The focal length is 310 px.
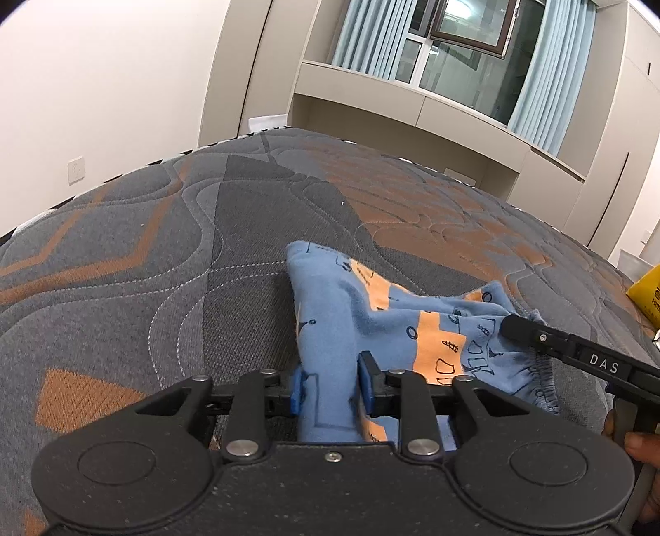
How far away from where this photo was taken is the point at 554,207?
1.520 metres

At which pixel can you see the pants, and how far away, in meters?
(412, 326), 0.200 meters

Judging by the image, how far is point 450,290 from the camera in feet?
1.166

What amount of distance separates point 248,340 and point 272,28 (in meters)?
1.791

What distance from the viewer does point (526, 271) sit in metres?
0.513

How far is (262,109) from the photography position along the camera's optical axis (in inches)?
59.09

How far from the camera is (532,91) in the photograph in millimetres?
1504

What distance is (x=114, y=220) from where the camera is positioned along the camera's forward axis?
0.897 ft

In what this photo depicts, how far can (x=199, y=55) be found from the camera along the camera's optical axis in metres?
1.211

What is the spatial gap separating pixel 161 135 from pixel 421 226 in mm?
1466

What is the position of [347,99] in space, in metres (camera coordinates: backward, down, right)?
(-1.431, -0.988, 0.059)

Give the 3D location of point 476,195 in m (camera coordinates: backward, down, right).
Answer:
(-1.005, -0.323, 0.507)

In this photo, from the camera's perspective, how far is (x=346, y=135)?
6.189ft

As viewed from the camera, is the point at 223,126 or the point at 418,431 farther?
the point at 223,126

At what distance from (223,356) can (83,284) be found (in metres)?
0.142

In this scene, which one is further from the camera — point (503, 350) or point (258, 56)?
point (258, 56)

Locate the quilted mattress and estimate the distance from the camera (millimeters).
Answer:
(165, 255), 255 millimeters

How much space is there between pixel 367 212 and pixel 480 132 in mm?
1373

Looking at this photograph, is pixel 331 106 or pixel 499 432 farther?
pixel 331 106
